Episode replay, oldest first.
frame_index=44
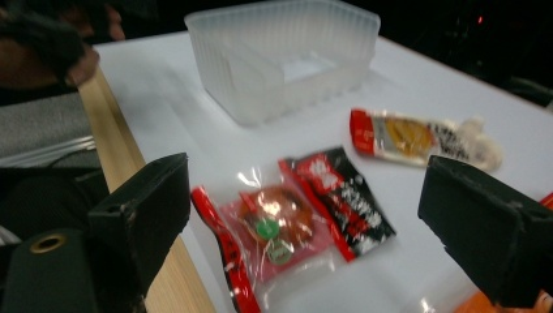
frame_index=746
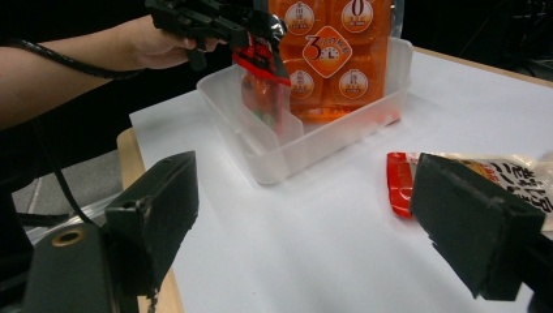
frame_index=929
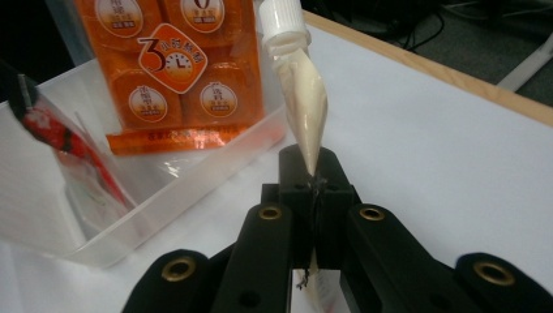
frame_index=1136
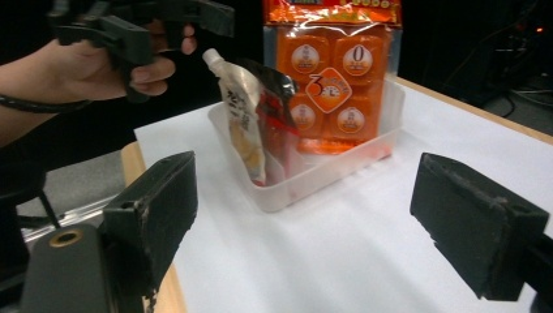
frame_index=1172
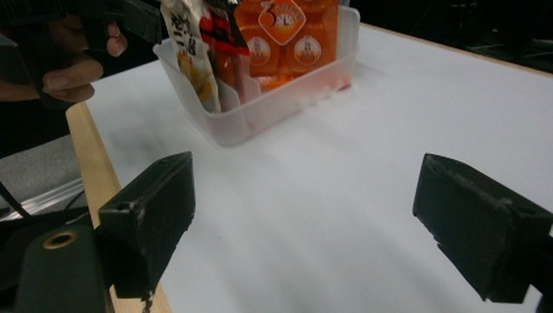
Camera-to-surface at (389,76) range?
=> 40.8 centimeters
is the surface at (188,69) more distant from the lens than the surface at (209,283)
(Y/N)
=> Y
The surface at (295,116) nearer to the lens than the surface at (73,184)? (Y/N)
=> Y
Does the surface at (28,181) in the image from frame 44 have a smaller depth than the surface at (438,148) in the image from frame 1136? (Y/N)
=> Y
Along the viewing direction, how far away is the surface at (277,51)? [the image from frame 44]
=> 46.0 centimeters
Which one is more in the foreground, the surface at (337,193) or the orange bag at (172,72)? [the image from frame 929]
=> the surface at (337,193)
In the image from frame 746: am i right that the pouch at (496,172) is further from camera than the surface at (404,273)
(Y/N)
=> Y
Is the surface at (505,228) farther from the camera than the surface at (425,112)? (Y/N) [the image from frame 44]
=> N
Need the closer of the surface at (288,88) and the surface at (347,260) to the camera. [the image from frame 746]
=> the surface at (347,260)
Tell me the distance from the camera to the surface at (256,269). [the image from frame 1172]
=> 21.9 centimeters
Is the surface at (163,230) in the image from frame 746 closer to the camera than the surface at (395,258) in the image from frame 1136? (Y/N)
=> Y
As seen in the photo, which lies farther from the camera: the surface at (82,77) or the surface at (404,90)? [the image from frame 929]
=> the surface at (404,90)
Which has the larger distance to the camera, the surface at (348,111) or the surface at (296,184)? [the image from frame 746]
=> the surface at (348,111)
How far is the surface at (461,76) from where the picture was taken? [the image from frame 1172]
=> 38.7 centimeters
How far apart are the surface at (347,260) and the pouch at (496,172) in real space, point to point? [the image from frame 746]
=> 16.0 centimeters
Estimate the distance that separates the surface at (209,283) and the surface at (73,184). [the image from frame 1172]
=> 138.2 centimeters
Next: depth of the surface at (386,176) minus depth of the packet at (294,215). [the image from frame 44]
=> 6.8 centimeters
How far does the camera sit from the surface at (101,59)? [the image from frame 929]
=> 25.1 centimeters
